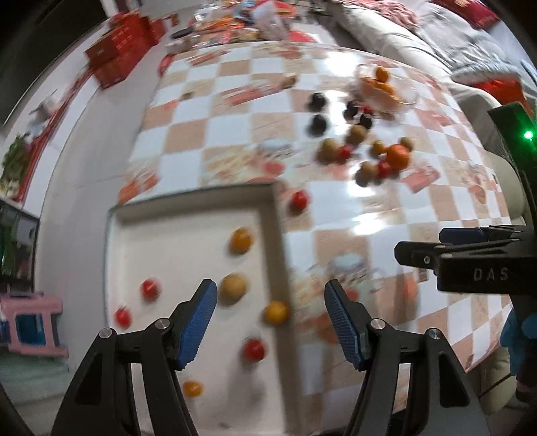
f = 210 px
Which horizontal direction does the orange at (398, 156) take toward the white tray at (174, 238) in this image, right or left?
left
I need to know whether the tan round fruit at (234, 286) is narrow enough for fingers that open to 50mm. Is it? Return a boolean.
true
hey, in this photo is the tan round fruit at (234, 286) on the left or right side of the orange at (398, 156)?
left
In the frame, which way do you look from the white tray at (174, 238) to find the orange at (398, 156): down or up?
up
For the tan round fruit at (234, 286) to reach the orange at (398, 156), which vertical direction in the image does it need to move?
up
